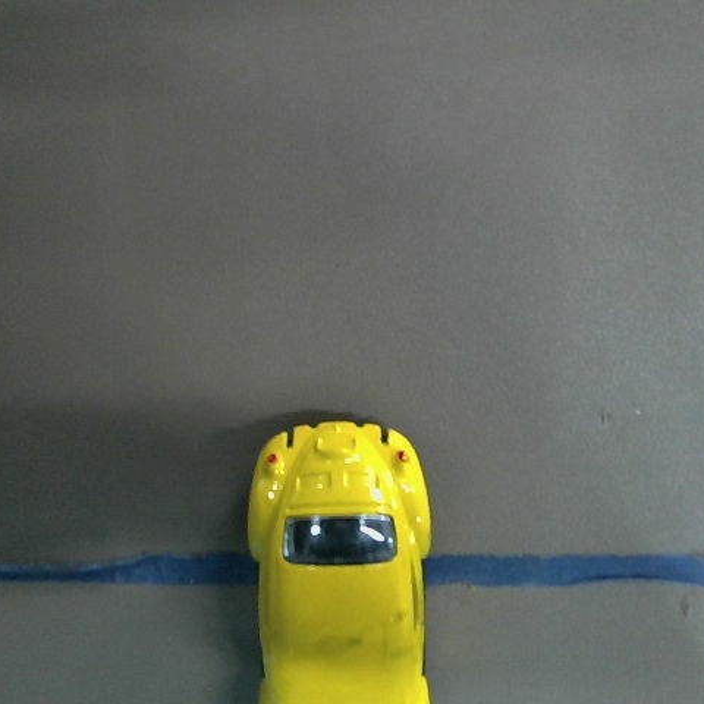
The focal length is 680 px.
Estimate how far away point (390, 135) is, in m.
0.18
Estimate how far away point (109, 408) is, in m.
0.20
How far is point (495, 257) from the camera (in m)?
0.18
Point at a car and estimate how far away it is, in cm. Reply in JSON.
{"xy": [339, 524], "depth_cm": 16.6}
